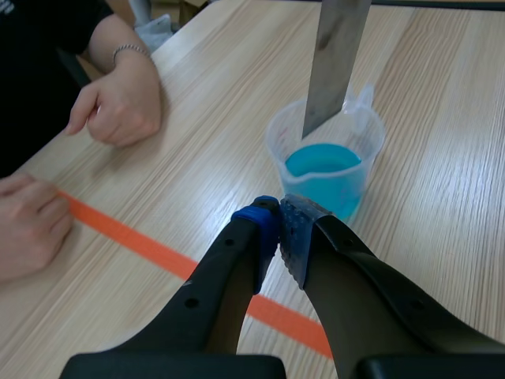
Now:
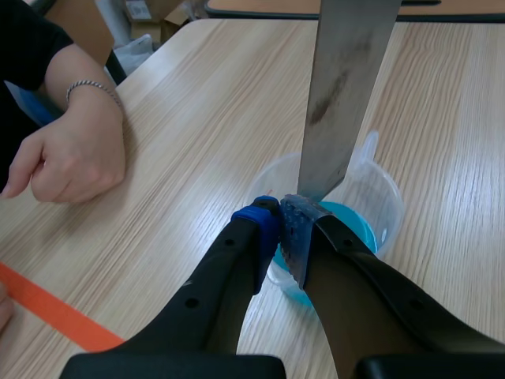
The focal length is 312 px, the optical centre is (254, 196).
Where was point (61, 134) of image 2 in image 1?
[113, 85]
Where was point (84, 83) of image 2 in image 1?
[128, 46]
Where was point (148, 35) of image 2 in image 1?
[167, 16]
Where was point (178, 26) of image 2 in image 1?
[197, 7]
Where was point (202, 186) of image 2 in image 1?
[226, 136]
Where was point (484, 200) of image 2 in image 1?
[458, 152]
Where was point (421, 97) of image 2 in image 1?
[418, 71]
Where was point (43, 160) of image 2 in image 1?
[97, 107]
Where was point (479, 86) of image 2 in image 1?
[468, 64]
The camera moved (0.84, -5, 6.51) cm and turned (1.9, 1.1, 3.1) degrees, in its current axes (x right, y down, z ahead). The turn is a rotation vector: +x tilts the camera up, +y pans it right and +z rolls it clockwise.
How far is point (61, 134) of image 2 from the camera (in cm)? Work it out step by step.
In image 1: (113, 85)
Lens distortion: small
Corrected for the turn = (113, 85) rotated by (-1.9, -1.1, -3.1) degrees = (102, 103)
Parallax in x = 102 − 61 = 41 px
Pixels from centre = 102 − 254 = -152 px
Depth = (focal length × move right − pixels from centre × move ahead) ÷ parallax = (312 × 0.84 − (-152) × 6.51) ÷ 41 = (262.08 − (-989.52)) ÷ 41 = 1251.6 ÷ 41 = 30.5 cm
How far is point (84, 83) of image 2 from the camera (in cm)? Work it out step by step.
In image 1: (128, 46)
Lens distortion: small
Corrected for the turn = (128, 46) rotated by (-1.9, -1.1, -3.1) degrees = (115, 64)
Parallax in x = 115 − 84 = 31 px
Pixels from centre = 115 − 254 = -139 px
Depth = (focal length × move right − pixels from centre × move ahead) ÷ parallax = (312 × 0.84 − (-139) × 6.51) ÷ 31 = (262.08 − (-904.89)) ÷ 31 = 1166.97 ÷ 31 = 37.6 cm
